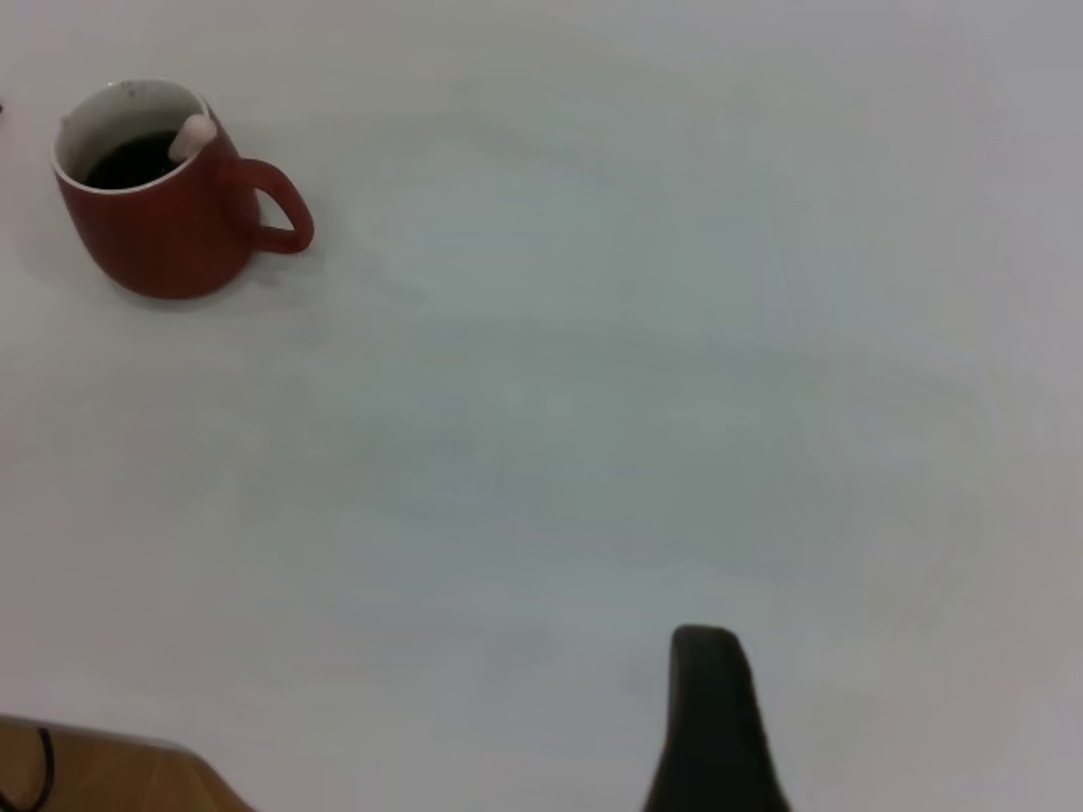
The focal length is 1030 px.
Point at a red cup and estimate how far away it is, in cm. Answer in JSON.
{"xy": [161, 227], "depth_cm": 53.9}
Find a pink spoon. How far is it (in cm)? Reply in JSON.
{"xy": [198, 134], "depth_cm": 52.3}
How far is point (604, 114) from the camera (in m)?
0.660
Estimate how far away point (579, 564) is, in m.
0.508
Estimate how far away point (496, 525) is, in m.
0.519
